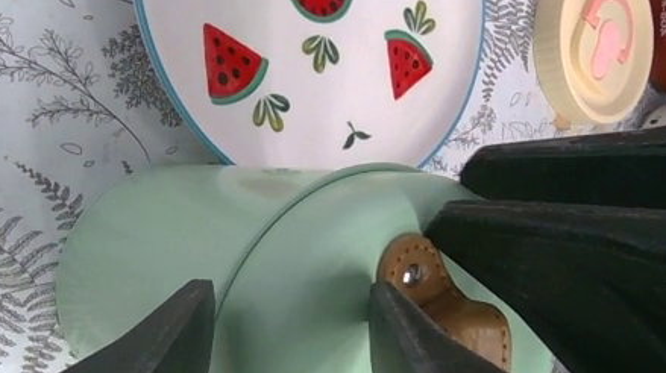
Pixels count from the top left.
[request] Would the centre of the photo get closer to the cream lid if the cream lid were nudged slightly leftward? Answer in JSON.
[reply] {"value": "yes"}
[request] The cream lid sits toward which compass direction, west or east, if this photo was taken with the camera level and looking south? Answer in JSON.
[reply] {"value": "west"}
